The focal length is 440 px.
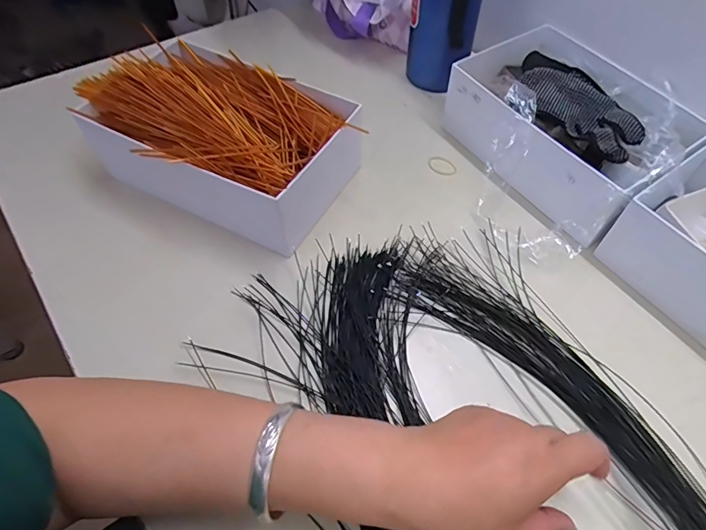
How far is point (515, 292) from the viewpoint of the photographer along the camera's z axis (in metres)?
0.41

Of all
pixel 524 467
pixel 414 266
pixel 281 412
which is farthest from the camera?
pixel 414 266

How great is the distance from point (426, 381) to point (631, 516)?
173 millimetres

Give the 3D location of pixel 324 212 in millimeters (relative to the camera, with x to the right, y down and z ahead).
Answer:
(-28, -53, 466)

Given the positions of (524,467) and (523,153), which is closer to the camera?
(524,467)

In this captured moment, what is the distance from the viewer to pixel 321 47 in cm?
64.6

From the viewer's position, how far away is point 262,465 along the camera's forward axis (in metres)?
0.25

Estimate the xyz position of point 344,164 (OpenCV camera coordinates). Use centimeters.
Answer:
(-0.7, -9.9, 45.0)

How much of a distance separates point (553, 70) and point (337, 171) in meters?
0.25

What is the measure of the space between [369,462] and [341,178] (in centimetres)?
29.8

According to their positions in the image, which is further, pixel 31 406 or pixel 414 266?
pixel 414 266

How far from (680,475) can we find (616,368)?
9.0 centimetres

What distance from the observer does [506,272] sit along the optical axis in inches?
16.32

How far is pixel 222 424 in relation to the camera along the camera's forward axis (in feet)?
0.86

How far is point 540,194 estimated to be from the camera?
42.0cm

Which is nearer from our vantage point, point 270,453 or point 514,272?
point 270,453

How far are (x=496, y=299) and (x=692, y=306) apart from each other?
16.9 centimetres

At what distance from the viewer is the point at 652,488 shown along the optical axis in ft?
0.98

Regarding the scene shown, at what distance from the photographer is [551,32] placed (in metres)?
0.52

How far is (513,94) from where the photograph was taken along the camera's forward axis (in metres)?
0.42

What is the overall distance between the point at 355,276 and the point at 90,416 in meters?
0.23

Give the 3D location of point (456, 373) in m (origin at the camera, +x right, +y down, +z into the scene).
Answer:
(0.087, 0.091, 0.360)

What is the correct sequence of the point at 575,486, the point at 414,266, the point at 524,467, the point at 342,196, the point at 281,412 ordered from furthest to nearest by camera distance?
the point at 342,196
the point at 414,266
the point at 575,486
the point at 281,412
the point at 524,467
